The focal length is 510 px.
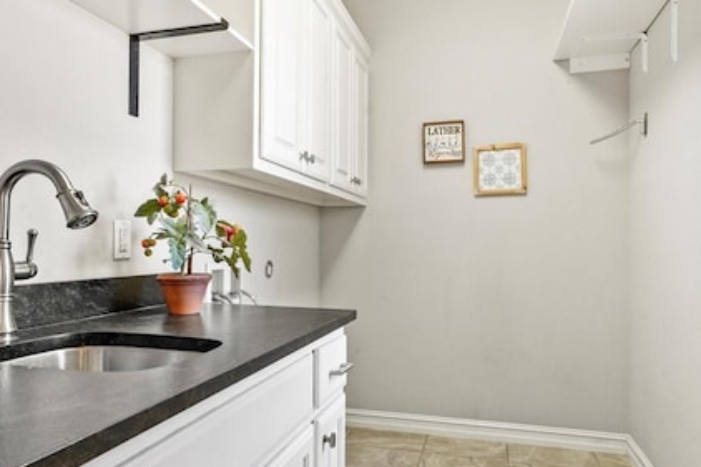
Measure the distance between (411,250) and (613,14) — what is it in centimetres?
151

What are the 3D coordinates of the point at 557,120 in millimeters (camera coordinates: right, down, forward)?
(1117, -605, 2808)

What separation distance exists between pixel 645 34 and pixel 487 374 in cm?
189

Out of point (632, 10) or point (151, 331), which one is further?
point (632, 10)

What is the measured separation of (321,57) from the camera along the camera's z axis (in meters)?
2.24

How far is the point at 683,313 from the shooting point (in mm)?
1940

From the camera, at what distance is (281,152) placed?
70.9 inches

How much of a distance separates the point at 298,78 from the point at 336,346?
41.9 inches

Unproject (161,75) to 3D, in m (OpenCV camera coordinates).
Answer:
(-0.60, -0.50, 1.65)

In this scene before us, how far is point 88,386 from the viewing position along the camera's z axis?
2.24 ft

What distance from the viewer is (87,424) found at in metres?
0.54

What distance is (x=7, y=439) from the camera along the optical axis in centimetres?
50

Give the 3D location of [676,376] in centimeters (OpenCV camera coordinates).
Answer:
(128, 56, 198)

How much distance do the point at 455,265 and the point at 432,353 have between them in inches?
21.0

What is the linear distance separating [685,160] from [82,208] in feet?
6.70

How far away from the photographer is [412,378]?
2985 millimetres

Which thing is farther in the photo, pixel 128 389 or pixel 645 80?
pixel 645 80

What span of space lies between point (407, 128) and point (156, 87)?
1.70m

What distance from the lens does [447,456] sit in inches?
101

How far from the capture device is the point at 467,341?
2.91 m

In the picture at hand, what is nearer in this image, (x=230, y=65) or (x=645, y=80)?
(x=230, y=65)

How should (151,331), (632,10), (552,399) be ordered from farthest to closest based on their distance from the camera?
(552,399), (632,10), (151,331)

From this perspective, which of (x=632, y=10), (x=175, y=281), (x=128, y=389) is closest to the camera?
(x=128, y=389)
